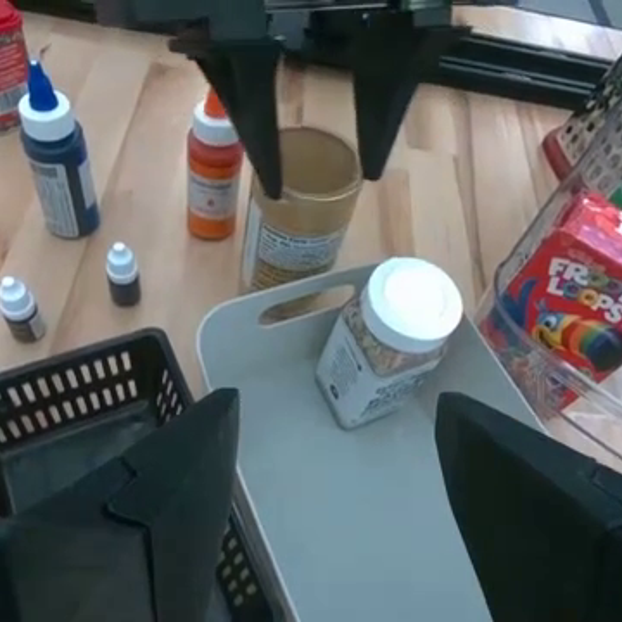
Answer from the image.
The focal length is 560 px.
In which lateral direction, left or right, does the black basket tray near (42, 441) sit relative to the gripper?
Relative to the gripper, the black basket tray near (42, 441) is on the left.
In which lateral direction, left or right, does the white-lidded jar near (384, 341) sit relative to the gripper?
Relative to the gripper, the white-lidded jar near (384, 341) is on the right.
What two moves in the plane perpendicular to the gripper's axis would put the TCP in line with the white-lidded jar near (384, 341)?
The sideways and vertical offset from the gripper's axis to the white-lidded jar near (384, 341) is 2.9 cm right and 4.5 cm down.
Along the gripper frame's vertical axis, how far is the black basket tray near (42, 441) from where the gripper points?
The gripper's vertical error to the black basket tray near (42, 441), expressed in its own frame, is 11.1 cm down.
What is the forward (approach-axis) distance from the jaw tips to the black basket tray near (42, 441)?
Projected onto the approach axis, the distance from the fingertips to the black basket tray near (42, 441) comes to 15.8 cm.
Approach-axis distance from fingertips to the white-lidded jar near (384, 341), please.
The remaining forward travel before the fingers are even with the white-lidded jar near (384, 341) is 13.8 cm.
